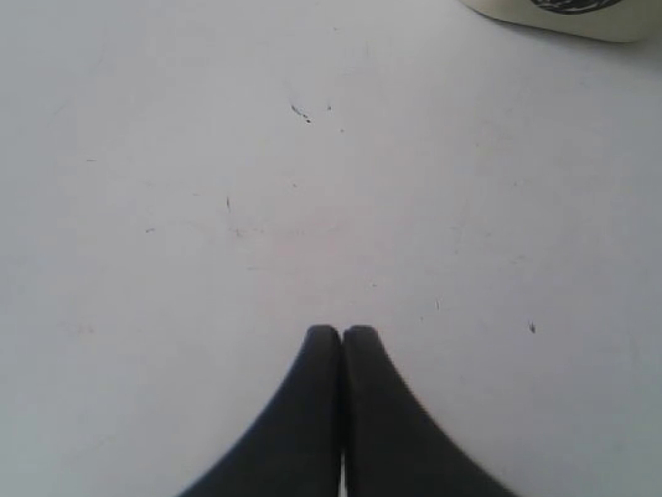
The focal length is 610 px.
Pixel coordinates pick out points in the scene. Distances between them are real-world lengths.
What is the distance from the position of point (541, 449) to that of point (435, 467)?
0.199 m

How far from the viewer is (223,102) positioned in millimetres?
336

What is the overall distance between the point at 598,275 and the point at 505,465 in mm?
120

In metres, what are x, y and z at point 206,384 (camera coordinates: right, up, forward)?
(-0.046, -0.051, 0.233)

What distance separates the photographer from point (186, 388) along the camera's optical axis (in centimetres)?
23.0

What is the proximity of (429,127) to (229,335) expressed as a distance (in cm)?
17.9

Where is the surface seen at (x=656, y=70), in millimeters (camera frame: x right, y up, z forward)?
(230, 127, 428)

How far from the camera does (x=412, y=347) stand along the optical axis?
265 mm

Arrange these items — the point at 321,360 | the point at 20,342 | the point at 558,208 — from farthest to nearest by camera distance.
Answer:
the point at 558,208, the point at 20,342, the point at 321,360

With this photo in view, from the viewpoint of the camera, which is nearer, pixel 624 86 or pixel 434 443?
pixel 434 443

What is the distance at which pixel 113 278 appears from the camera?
0.840 ft

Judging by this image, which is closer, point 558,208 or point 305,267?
point 305,267

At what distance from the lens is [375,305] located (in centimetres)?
27.6

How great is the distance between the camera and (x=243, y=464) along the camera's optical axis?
0.240ft

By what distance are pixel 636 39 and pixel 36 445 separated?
1.475ft

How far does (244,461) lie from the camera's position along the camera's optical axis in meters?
0.073

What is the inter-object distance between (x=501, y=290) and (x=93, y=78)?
241 mm

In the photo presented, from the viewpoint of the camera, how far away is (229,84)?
34.5 centimetres

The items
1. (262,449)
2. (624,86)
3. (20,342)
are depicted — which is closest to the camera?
(262,449)

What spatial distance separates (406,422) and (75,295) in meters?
0.199

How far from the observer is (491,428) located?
0.248m

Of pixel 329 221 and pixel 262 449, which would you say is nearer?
pixel 262 449

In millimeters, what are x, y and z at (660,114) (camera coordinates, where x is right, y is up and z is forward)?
(216, 88, 400)
